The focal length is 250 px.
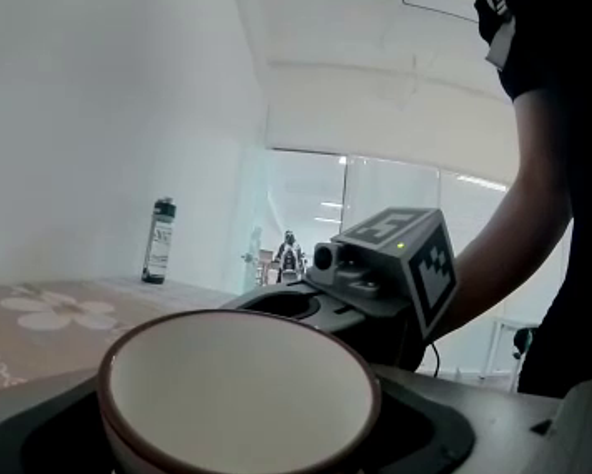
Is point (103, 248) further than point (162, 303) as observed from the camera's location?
Yes

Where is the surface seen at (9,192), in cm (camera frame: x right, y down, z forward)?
(-47.8, -8.4, 25.1)

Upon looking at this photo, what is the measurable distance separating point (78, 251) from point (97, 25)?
538 mm

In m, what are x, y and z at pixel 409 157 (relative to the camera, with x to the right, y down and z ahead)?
(1.347, -0.918, 2.861)

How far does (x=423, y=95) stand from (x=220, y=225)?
295.7cm

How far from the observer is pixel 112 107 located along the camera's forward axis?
47.2 centimetres

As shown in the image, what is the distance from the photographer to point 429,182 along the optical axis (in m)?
2.925

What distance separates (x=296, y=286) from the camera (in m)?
0.206

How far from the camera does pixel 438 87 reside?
278.8 centimetres

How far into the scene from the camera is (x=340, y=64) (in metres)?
2.721

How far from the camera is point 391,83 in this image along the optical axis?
2774mm

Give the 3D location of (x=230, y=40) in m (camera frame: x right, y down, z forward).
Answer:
(-0.305, -1.077, 1.135)

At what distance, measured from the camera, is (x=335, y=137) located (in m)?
2.818

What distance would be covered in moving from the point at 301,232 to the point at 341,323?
287.0 cm

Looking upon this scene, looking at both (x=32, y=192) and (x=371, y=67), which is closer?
(x=32, y=192)

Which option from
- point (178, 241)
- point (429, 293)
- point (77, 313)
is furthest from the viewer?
point (178, 241)

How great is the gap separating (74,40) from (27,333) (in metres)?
0.563

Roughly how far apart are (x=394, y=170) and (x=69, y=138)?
3.071 meters

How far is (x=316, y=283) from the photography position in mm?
200

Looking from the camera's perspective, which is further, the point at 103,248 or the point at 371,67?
the point at 371,67

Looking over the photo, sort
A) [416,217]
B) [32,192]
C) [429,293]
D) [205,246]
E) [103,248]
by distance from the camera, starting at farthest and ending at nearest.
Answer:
[205,246] > [103,248] > [32,192] > [416,217] > [429,293]

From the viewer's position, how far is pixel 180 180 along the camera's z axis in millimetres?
875

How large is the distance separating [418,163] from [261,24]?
7.437 feet
